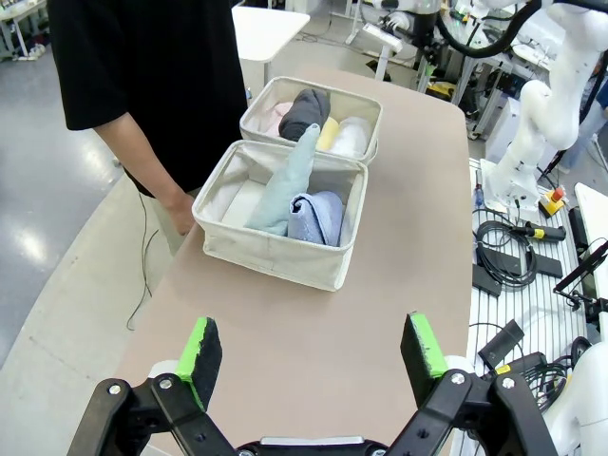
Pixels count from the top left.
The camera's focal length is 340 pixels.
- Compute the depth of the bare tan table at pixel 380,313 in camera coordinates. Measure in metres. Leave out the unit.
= 0.616
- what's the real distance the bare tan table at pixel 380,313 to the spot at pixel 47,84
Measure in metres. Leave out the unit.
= 3.685
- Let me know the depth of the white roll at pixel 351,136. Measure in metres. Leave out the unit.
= 0.746
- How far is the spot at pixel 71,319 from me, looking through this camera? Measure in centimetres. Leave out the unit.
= 137.2
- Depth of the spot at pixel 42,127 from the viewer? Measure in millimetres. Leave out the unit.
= 2169
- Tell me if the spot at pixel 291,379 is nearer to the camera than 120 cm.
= Yes
